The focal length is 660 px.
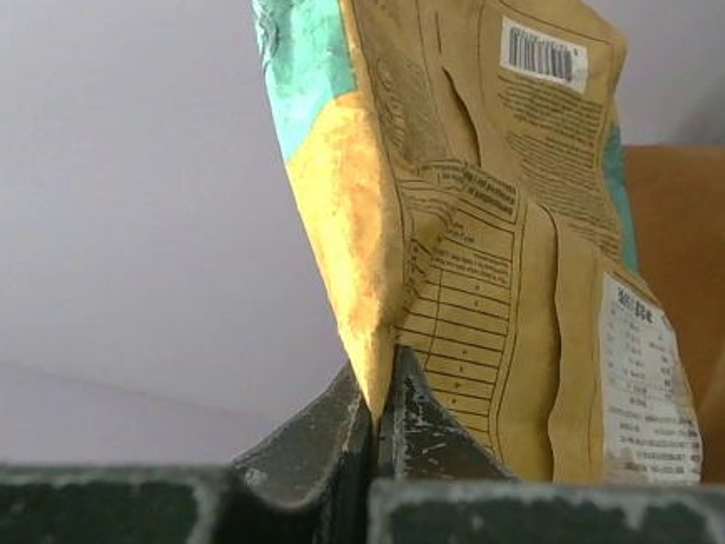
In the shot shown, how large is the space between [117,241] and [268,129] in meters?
0.167

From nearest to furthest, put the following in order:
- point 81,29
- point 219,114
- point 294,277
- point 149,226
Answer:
point 81,29 < point 219,114 < point 149,226 < point 294,277

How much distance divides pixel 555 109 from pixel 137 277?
1.612ft

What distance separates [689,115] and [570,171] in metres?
0.569

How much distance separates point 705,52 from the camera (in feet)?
2.109

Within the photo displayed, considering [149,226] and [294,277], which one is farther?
[294,277]

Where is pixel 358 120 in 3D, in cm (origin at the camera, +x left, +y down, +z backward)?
(0.1, -2.9, -12.7)

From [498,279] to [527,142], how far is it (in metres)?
0.059

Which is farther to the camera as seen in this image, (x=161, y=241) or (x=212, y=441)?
(x=212, y=441)

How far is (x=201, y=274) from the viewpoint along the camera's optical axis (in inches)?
25.12

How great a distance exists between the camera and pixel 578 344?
181 millimetres

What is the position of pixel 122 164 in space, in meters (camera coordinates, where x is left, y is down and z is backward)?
(0.196, -0.089, -0.554)

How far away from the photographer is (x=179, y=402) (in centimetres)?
70.8

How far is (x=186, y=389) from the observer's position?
2.335 feet

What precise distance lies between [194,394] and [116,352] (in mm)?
100

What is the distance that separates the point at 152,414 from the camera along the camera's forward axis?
2.214 ft

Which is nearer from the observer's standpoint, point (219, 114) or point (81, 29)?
point (81, 29)

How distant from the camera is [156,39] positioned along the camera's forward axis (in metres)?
0.506

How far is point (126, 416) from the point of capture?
0.656 m

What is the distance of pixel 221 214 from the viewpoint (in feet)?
1.987

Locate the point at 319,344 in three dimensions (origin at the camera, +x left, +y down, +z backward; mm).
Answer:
(46, 80, -731)

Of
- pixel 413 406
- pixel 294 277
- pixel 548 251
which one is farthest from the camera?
pixel 294 277

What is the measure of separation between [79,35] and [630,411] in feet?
1.536
